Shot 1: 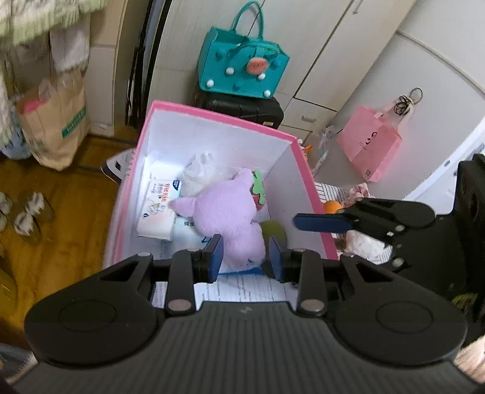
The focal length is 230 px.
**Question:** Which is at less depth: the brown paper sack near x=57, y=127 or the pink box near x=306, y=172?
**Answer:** The pink box.

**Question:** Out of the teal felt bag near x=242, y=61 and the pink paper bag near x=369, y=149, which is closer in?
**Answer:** That would be the teal felt bag.

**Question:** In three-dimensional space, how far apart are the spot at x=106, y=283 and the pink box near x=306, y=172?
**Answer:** My estimate is 10.2 inches.

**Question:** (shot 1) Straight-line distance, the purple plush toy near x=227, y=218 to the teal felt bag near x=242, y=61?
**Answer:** About 24.5 inches.

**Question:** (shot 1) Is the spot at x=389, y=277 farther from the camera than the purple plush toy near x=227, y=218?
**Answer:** nope

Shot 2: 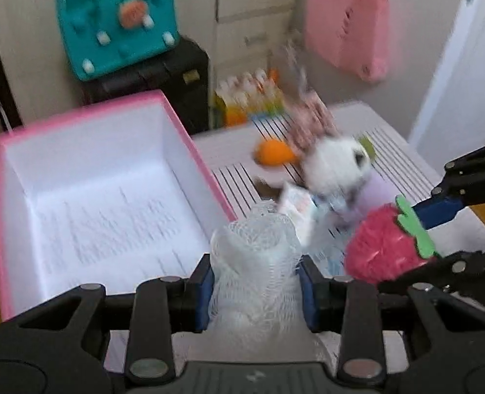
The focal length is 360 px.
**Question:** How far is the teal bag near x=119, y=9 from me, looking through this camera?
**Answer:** Its depth is about 29.1 inches.

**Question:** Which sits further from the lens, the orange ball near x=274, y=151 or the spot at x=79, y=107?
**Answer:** I'd go with the spot at x=79, y=107.

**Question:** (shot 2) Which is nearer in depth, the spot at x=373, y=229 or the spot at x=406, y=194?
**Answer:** The spot at x=373, y=229 is nearer the lens.

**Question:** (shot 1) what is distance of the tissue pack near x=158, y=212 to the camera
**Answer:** 9.9 inches from the camera.

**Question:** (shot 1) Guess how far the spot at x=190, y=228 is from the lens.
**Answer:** Looks like 10.6 inches.

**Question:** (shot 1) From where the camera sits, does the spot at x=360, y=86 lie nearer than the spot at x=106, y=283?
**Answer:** nope

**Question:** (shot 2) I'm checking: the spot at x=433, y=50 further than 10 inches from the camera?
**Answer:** yep

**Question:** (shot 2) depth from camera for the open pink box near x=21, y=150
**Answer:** 14.2 inches from the camera.

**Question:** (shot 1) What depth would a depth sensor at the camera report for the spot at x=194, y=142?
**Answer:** That's 11.8 inches.

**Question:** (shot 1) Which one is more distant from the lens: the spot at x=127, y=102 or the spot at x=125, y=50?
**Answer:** My answer is the spot at x=127, y=102.

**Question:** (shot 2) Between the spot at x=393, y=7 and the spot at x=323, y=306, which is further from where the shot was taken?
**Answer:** The spot at x=393, y=7 sits farther back.

